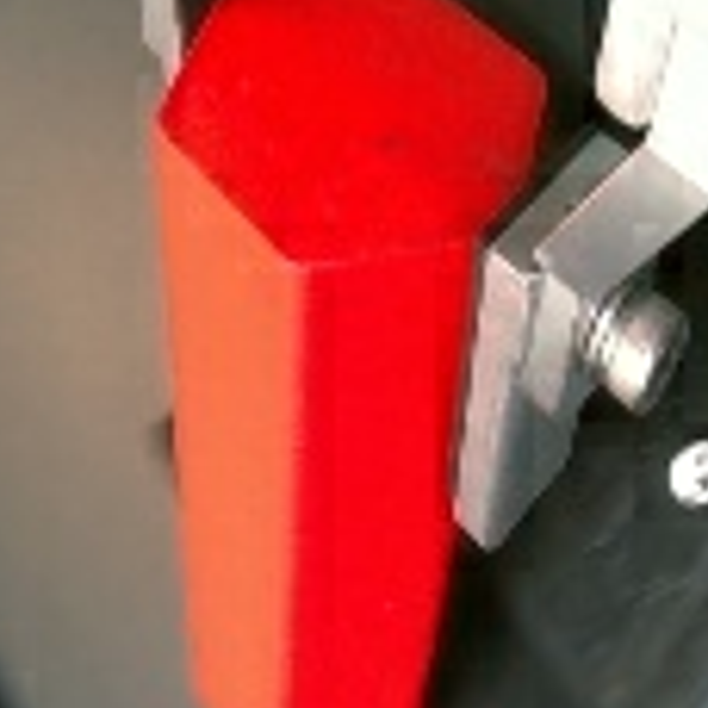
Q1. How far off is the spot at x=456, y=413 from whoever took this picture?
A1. Approximately 0.132m.

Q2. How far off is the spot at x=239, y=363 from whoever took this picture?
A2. Approximately 0.130m.

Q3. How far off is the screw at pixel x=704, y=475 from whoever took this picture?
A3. Approximately 0.192m.

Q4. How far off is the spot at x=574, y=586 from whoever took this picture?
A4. Approximately 0.209m.

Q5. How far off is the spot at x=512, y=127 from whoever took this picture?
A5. Approximately 0.128m.

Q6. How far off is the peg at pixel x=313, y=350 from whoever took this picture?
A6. Approximately 0.120m.

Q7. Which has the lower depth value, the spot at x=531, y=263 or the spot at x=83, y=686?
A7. The spot at x=531, y=263.

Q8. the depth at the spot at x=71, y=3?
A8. Approximately 0.295m.

